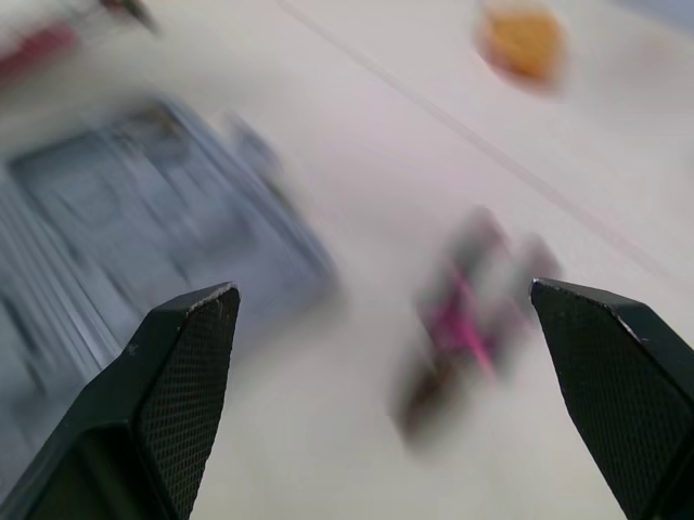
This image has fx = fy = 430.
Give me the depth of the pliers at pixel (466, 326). 23.5 centimetres, roughly.
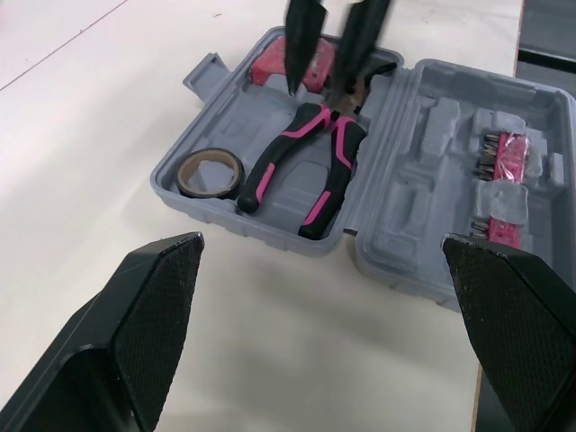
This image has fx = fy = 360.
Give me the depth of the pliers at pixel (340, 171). 21.9 centimetres, roughly.
